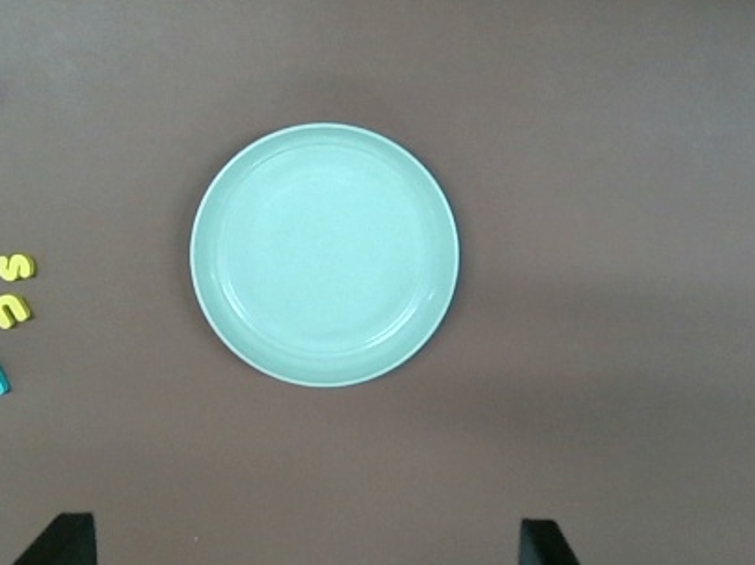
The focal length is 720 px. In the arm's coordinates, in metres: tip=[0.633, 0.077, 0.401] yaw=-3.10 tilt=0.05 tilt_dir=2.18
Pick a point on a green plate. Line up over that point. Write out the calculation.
Green plate: pixel (326, 249)
Spot straight below the gripper: (329, 270)
Offset right in the picture ≈ -0.002 m
Offset up in the picture ≈ 0.016 m
Picture right, in the arm's axes = (cos(yaw), sin(yaw)) = (cos(-3.10), sin(-3.10)) = (-0.999, -0.042)
Picture up, in the arm's axes = (-sin(yaw), cos(yaw)) = (0.042, -0.999)
Move = offset right × picture right + offset up × picture up = -0.002 × (-0.999, -0.042) + 0.016 × (0.042, -0.999) = (0.003, -0.016) m
Target = tip + move = (0.633, 0.077) + (0.003, -0.016) = (0.636, 0.061) m
Length of the move = √(0.003² + (-0.016)²) = 0.016 m
Lined up already (within 0.02 m)? 0.016 < 0.02, so yes
